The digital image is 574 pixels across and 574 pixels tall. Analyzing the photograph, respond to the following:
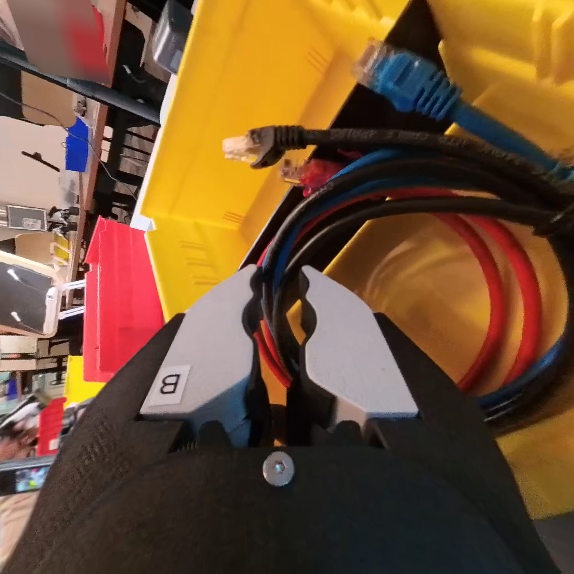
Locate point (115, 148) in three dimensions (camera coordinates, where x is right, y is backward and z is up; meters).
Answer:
(-1.062, -1.596, 0.851)

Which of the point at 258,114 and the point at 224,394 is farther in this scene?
the point at 258,114

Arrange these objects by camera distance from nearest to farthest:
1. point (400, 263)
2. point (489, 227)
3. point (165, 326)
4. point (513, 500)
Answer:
point (513, 500), point (165, 326), point (489, 227), point (400, 263)

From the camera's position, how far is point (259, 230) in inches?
10.89

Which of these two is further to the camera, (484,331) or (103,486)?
(484,331)

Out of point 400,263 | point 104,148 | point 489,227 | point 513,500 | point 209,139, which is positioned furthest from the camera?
point 104,148

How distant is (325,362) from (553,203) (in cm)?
9.3

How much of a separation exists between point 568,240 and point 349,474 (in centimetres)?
10.6

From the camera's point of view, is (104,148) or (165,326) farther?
(104,148)

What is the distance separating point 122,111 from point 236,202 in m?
1.70

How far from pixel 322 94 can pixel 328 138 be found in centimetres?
15.8

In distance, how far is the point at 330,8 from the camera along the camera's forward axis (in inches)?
6.25

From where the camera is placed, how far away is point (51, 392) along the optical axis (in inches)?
154.72

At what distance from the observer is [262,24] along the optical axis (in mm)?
185

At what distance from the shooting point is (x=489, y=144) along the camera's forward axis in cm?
9.2

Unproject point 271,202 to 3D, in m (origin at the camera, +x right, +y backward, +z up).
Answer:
(-0.017, -0.265, 0.085)

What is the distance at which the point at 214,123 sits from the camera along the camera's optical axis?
0.717 ft

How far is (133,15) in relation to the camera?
153.4cm

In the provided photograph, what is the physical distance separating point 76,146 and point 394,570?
7.406ft

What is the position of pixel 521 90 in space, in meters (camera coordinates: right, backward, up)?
(0.086, -0.099, 0.072)

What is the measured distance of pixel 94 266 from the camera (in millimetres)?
614

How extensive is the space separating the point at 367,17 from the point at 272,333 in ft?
0.55

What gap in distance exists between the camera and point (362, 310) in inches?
3.78
